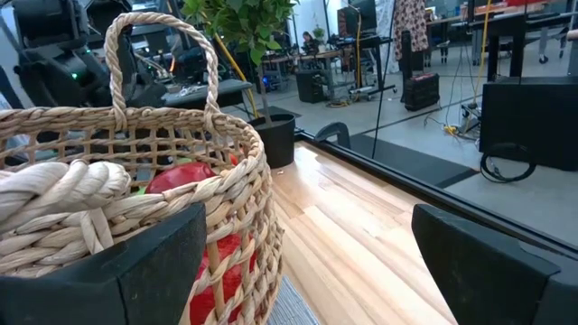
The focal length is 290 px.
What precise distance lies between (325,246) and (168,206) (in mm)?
271

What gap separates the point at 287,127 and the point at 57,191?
0.590 meters

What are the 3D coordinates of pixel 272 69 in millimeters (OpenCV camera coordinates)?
(-311, -2004, 6218)

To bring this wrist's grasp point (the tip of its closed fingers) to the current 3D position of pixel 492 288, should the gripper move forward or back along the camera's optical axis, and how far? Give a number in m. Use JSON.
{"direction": "back", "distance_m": 0.037}

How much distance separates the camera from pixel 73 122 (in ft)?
1.003

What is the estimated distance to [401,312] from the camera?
0.850 feet

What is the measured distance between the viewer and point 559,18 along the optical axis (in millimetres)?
2774

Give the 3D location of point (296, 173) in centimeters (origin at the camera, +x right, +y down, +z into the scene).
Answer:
(2.0, 1.9, 60.0)

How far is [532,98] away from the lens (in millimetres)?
2162

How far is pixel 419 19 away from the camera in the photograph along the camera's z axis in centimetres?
414.2

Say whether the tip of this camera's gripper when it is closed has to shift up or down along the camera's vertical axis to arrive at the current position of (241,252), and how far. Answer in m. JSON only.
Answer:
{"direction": "down", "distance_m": 0.031}

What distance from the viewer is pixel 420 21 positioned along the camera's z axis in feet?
13.609

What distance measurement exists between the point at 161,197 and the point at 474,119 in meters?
3.988

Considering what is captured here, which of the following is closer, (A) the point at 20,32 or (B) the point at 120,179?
(B) the point at 120,179

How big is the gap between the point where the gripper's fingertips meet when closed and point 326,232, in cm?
29.6

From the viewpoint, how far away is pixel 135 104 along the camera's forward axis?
45.9 centimetres

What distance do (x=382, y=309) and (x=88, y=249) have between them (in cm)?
24.4

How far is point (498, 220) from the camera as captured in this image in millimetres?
331

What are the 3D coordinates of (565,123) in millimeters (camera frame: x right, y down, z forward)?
(1955, -290, 2040)

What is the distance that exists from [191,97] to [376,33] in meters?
4.509

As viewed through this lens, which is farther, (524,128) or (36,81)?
(524,128)

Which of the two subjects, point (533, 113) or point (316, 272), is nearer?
point (316, 272)

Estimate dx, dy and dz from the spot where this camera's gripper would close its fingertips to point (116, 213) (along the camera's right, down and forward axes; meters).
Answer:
(-0.079, 0.001, 0.008)

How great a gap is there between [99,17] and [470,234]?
0.748m

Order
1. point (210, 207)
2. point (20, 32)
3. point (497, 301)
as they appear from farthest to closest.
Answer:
point (20, 32) > point (210, 207) > point (497, 301)

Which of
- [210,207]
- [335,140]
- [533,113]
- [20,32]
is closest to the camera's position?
[210,207]

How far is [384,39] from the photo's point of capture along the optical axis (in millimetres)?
4719
